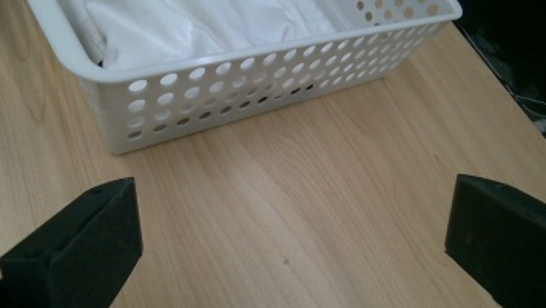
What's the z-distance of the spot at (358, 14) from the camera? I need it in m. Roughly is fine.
about 0.35 m
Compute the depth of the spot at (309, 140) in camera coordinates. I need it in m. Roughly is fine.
about 0.27 m
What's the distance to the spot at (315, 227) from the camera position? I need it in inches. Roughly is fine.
about 9 in
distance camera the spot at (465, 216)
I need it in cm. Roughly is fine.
about 8 cm
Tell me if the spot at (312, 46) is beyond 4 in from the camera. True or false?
true
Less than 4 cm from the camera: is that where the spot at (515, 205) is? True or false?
false
